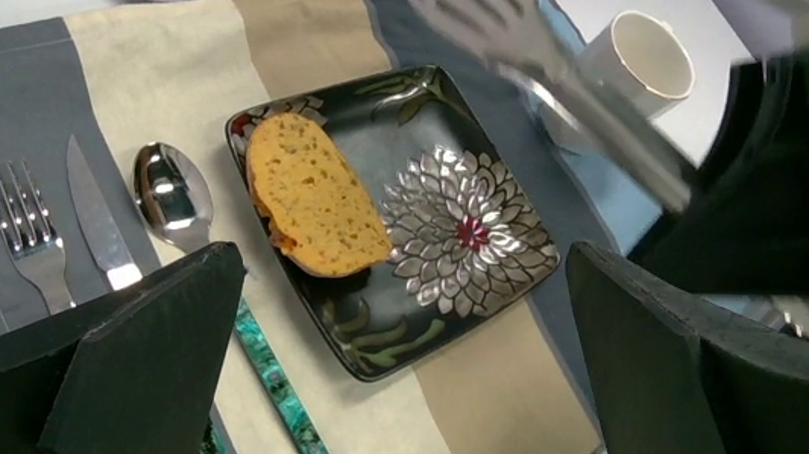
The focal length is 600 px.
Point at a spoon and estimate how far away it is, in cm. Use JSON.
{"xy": [170, 196], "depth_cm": 34.6}
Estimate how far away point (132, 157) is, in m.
0.363
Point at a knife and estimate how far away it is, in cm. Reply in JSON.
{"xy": [94, 216], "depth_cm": 33.7}
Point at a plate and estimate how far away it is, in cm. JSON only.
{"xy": [377, 353], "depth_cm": 35.8}
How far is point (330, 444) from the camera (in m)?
0.337
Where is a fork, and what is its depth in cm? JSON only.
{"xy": [18, 227], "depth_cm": 31.7}
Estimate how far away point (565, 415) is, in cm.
40.9
